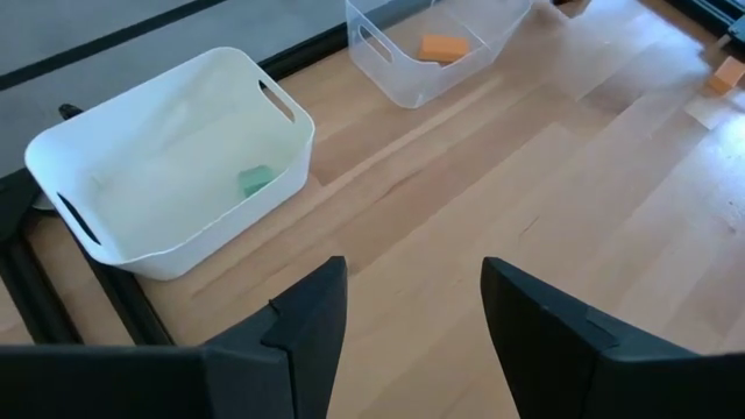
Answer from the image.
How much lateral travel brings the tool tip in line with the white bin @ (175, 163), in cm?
20.7 to the left

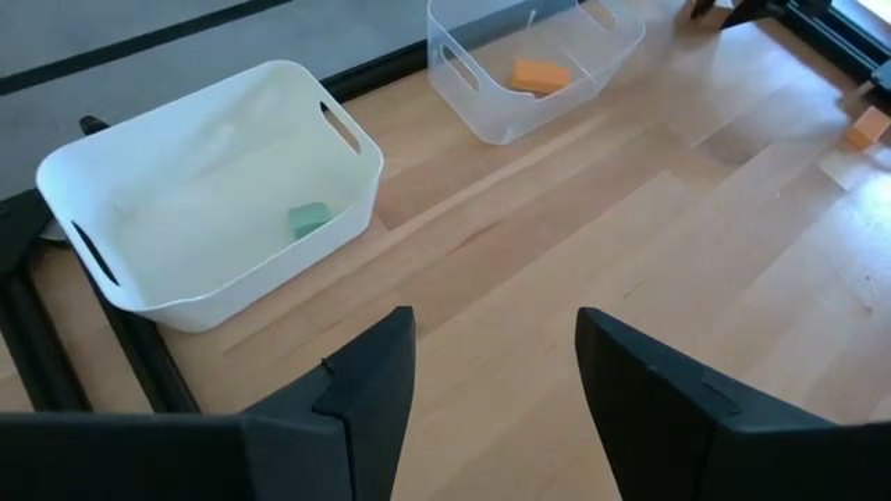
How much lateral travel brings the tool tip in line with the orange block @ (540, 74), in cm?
8.7 to the right

